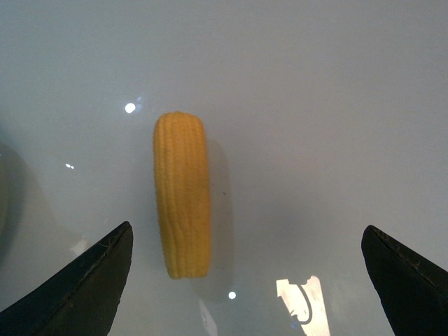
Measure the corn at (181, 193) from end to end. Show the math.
Actual size ≈ 12.7 cm
Edges: (177, 112), (187, 276)
Size in the image = sqrt((187 - 177)^2 + (276 - 112)^2) = 164 px
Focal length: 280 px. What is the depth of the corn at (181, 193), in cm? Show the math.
Distance = focal length * actual size / size in the image = 280 * 12.7 / 164 = 21.7 cm
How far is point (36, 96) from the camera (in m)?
0.294
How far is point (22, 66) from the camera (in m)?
0.304
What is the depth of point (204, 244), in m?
0.212
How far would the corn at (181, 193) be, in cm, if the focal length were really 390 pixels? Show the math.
Distance = focal length * actual size / size in the image = 390 * 12.7 / 164 = 30.2 cm
